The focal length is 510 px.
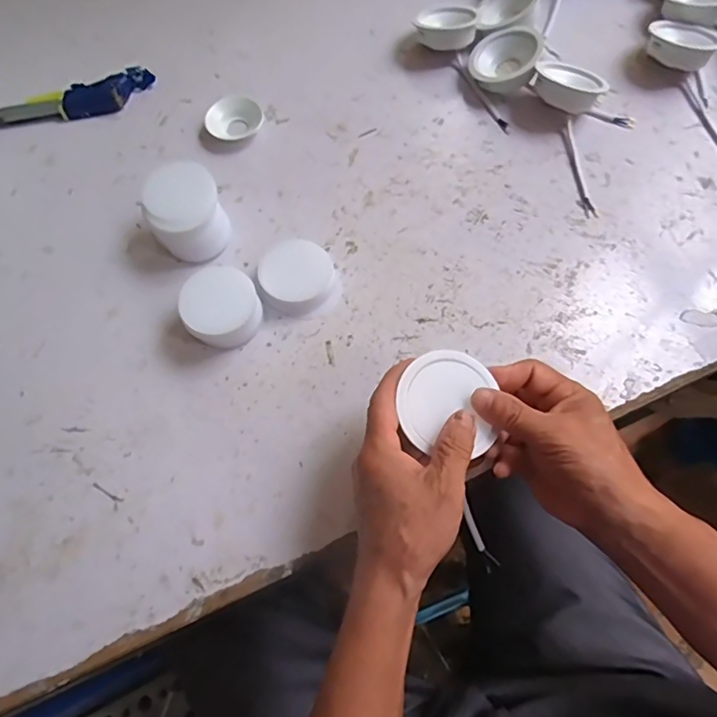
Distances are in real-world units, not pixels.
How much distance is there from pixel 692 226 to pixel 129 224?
1.700 ft

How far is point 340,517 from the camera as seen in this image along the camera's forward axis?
36.9 cm

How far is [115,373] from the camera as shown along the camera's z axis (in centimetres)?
41.5

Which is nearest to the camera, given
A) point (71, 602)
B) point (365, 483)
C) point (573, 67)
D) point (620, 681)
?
point (365, 483)

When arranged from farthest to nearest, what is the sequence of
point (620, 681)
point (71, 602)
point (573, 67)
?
point (573, 67), point (620, 681), point (71, 602)

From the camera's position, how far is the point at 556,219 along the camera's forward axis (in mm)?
468

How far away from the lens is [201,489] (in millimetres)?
377

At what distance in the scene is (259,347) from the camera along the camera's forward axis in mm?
424

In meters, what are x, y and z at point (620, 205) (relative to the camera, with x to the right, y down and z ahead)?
(0.244, -0.142, 0.473)

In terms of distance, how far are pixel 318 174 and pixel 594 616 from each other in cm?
48.1

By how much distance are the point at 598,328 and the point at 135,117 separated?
0.50 meters

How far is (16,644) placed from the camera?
1.105ft

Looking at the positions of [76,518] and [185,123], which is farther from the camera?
[185,123]

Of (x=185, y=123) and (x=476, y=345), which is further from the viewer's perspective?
(x=185, y=123)

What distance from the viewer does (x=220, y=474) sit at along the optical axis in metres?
0.38

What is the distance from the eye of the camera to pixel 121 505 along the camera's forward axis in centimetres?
37.3

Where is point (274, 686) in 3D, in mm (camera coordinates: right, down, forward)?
(-74, 287, 444)

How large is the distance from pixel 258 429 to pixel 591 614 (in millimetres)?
337

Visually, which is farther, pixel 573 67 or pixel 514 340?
pixel 573 67

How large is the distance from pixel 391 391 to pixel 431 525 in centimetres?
8.5

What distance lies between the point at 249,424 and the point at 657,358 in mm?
332

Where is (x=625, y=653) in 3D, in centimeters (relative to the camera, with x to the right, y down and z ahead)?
(22.8, 25.2, 43.4)

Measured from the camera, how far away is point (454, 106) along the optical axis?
1.741 feet
